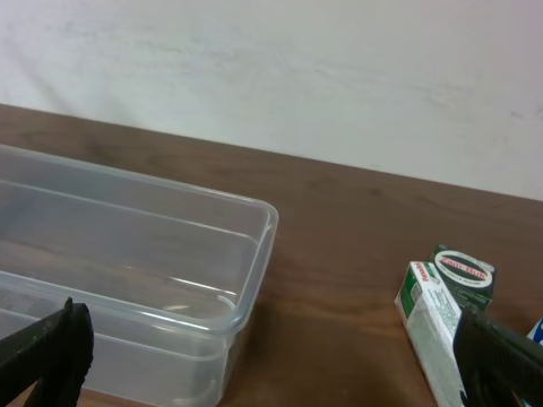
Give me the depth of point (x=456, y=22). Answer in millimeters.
486 millimetres
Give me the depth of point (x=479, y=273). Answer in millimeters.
367 millimetres
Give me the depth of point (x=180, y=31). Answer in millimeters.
545 millimetres
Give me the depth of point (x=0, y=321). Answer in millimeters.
224 millimetres
